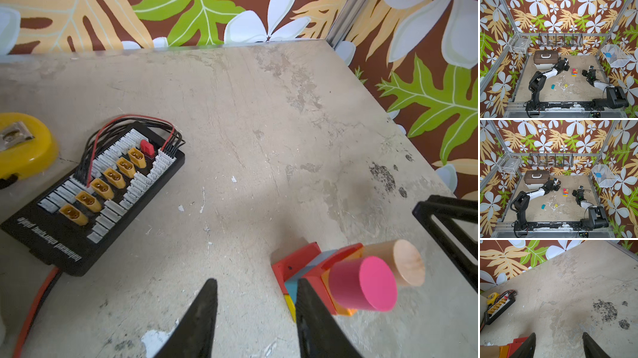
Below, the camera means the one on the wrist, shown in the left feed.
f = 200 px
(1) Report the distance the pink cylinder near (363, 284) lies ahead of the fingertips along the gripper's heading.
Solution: approximately 2.0 cm
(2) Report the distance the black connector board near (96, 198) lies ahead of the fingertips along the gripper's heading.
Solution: approximately 9.9 cm
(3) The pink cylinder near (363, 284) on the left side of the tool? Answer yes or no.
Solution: no
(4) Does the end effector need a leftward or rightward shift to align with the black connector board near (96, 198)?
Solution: left
